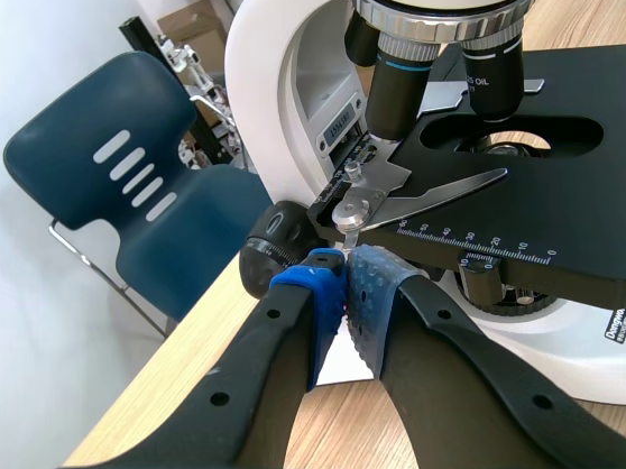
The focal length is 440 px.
Width across the black knob at [479, 269], please. Use m. Format: JSON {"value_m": 0.013}
How far into the scene is the black knob at [479, 269], counting from the camera? Use m. Format: JSON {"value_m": 0.162}
